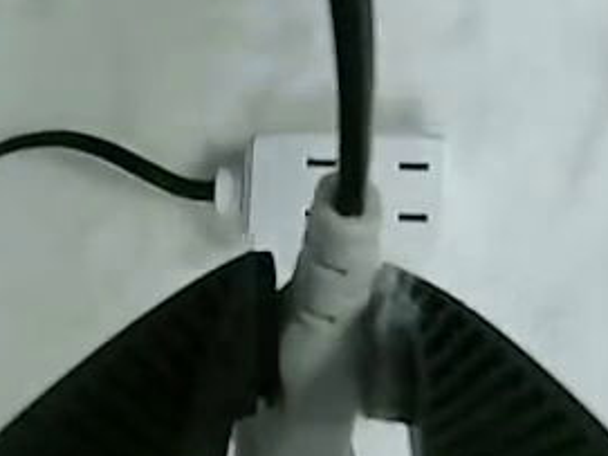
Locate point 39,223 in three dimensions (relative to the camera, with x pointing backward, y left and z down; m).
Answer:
(-0.253, 0.064, -0.001)

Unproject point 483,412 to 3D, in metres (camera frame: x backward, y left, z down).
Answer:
(-0.107, -0.019, 0.019)

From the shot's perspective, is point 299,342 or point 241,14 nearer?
point 299,342

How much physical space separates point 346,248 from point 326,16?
0.148 metres

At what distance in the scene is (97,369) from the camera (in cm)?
11.2

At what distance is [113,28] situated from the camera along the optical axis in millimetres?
259

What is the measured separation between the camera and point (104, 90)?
25.7 centimetres

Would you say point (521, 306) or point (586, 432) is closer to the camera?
point (586, 432)

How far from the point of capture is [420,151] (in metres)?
0.234

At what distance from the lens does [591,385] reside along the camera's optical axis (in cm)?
24.2

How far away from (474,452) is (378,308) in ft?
0.098

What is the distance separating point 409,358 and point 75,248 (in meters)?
0.147

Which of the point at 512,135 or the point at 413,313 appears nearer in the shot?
the point at 413,313

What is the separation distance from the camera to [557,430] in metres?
0.103

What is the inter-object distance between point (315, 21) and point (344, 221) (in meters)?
0.147

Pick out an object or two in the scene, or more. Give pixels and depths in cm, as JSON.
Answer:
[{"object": "free outlet socket", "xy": [407, 187], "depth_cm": 23.2}, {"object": "loose two-prong plug", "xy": [299, 416], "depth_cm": 13.1}]

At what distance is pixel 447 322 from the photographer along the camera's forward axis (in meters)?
0.124

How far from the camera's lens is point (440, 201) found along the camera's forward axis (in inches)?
9.14
